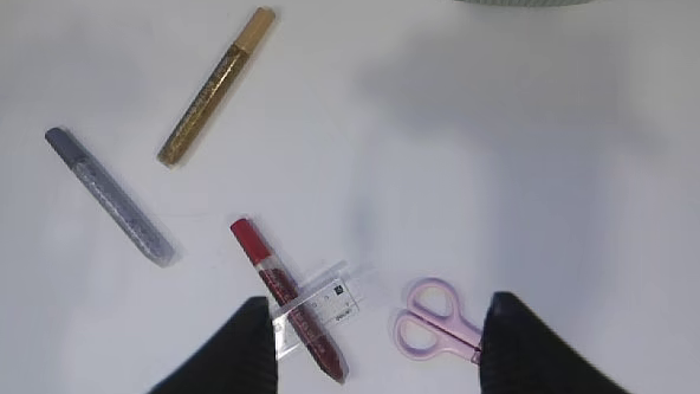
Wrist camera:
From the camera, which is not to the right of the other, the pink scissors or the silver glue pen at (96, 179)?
The silver glue pen
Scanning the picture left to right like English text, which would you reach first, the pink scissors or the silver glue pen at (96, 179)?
The silver glue pen
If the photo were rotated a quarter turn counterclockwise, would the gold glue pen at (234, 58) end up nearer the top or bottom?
Bottom
